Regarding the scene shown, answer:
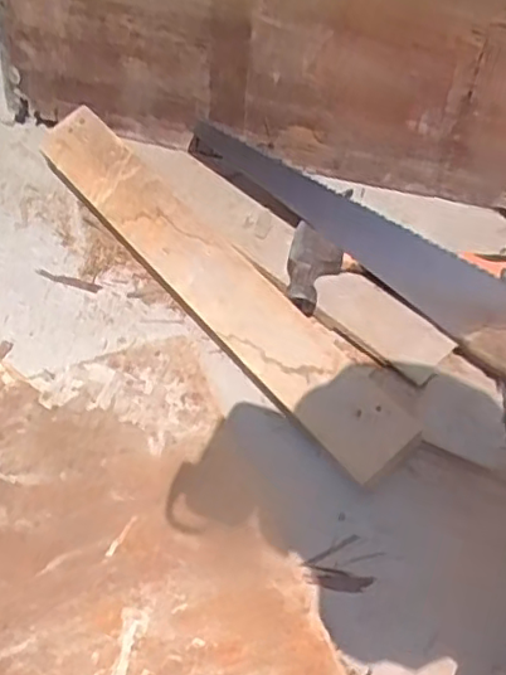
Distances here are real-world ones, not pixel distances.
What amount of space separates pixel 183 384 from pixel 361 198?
0.284 m

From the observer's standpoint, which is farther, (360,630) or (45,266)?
(45,266)

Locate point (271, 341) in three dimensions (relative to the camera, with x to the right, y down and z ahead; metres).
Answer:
(0.014, 0.004, 0.574)

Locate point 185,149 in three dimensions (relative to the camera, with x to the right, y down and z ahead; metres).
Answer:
(-0.067, -0.186, 0.736)

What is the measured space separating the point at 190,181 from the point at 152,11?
149 millimetres

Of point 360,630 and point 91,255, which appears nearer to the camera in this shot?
point 360,630

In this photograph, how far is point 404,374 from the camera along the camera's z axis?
58.4 centimetres

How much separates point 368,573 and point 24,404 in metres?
0.284

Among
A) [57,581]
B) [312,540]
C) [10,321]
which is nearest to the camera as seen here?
[57,581]

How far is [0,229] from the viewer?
709 mm

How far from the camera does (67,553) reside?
0.476 m

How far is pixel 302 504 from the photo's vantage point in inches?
21.18

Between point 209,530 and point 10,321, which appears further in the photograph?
point 10,321

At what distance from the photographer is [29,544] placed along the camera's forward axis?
0.478m

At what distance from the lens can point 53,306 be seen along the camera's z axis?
2.147ft

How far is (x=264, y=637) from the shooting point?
0.442 m

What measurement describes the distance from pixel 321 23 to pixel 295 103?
0.070m

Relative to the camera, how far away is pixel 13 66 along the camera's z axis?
739mm

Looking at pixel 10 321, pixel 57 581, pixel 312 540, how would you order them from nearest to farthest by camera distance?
1. pixel 57 581
2. pixel 312 540
3. pixel 10 321

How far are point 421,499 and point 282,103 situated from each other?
0.378 metres

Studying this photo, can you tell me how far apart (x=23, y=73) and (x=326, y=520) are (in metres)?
0.529

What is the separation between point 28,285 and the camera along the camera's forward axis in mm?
668

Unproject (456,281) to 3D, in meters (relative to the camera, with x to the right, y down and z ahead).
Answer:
(0.171, -0.046, 0.614)
